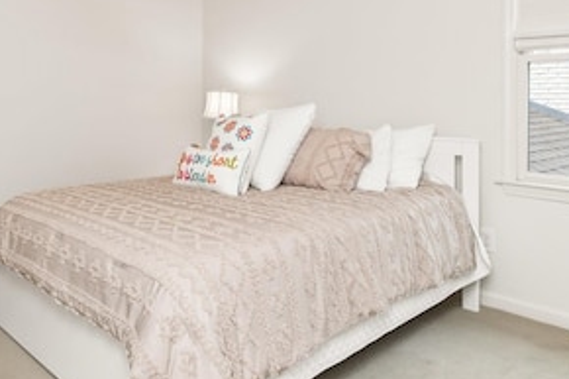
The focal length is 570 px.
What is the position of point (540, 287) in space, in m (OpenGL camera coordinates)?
(1.31, -0.50, -3.34)

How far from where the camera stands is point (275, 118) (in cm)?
341

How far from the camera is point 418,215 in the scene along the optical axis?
9.42ft

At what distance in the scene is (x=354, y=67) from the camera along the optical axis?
13.0ft

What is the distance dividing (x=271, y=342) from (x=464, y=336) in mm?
1490

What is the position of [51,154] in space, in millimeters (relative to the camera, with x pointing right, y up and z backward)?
(-1750, 263, -4073)

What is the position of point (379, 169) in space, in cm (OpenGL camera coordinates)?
(49, 12, -326)

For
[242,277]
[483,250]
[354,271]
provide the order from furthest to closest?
[483,250] → [354,271] → [242,277]

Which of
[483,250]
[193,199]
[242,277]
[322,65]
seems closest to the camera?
[242,277]

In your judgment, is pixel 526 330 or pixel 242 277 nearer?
pixel 242 277

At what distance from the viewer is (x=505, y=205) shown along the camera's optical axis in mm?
3404

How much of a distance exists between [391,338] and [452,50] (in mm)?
1679

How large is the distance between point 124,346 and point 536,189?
2.39 m

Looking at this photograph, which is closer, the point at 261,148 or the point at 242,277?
the point at 242,277

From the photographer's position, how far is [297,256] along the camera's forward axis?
2.10 meters

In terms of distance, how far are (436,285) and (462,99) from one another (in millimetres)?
1171

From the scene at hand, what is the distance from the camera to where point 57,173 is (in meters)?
4.12

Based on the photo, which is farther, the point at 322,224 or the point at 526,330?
the point at 526,330

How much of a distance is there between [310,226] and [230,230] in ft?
1.08

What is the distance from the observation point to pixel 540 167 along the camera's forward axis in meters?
3.32

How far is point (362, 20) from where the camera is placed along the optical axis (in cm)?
389

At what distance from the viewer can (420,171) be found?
3341mm

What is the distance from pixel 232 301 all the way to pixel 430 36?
2.40 metres
